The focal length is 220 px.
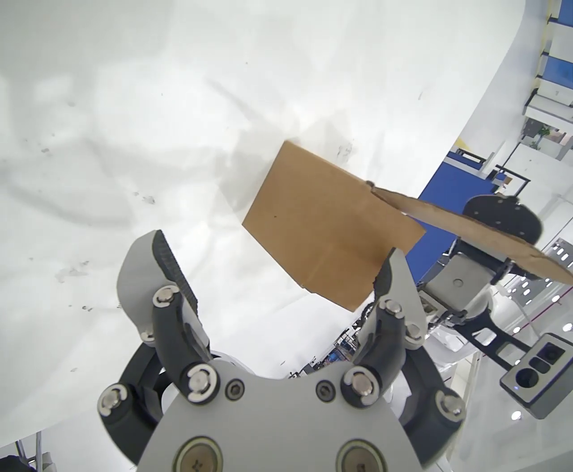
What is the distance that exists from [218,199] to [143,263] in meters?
0.083

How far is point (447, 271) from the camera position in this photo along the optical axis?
0.691 ft

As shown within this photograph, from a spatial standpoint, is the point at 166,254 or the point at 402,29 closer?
the point at 166,254

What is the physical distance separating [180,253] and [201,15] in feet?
0.464

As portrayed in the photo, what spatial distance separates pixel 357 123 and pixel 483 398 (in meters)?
8.569

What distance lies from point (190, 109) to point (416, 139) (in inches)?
13.15

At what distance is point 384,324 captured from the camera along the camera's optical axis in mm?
77

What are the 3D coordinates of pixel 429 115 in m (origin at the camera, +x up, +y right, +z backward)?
(0.180, 0.213, -0.291)

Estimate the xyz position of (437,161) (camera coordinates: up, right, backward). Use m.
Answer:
(0.171, 0.336, -0.440)

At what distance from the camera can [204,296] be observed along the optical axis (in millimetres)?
219

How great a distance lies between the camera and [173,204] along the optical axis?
139 mm

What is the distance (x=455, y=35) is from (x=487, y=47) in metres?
0.146

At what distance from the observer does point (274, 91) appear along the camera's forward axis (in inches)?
5.30

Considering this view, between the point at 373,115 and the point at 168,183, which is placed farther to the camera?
the point at 373,115

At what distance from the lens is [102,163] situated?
10.1cm

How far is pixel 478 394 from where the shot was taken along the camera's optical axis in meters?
5.410

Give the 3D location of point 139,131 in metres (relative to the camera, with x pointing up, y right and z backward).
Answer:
(0.055, -0.069, -0.103)

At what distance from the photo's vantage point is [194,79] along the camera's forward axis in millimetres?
104

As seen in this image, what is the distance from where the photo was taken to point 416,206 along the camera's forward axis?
122 mm

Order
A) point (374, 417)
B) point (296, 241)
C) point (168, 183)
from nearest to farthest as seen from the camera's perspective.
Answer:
point (374, 417) → point (168, 183) → point (296, 241)

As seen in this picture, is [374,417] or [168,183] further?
[168,183]

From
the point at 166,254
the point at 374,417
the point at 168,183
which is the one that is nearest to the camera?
the point at 374,417

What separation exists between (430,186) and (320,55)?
97.9 centimetres
